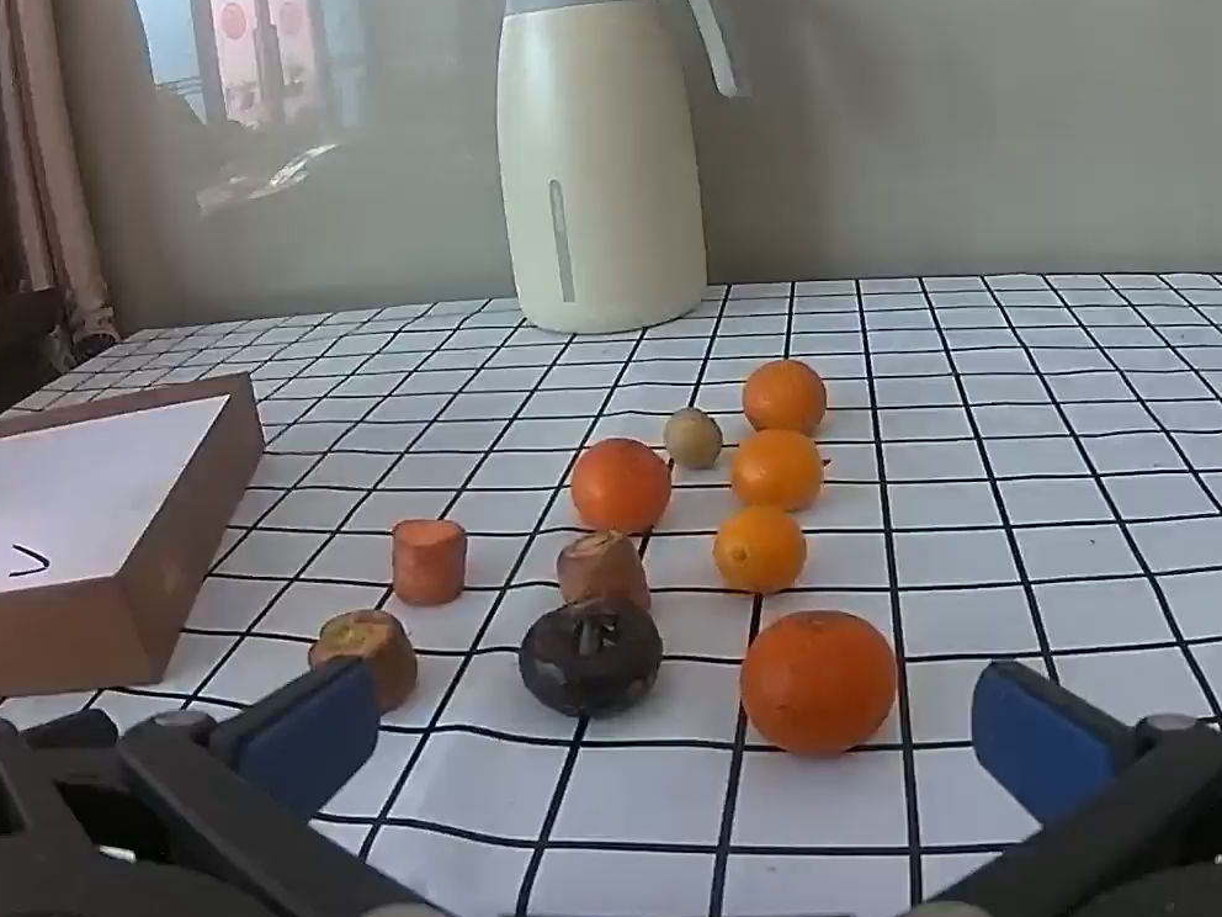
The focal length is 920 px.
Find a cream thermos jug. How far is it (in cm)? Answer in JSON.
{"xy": [594, 132], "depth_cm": 55.1}
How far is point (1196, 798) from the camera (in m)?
0.070
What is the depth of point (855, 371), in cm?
50.4
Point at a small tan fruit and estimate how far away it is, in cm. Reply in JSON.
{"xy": [690, 432], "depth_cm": 40.4}
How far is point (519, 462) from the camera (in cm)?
44.0
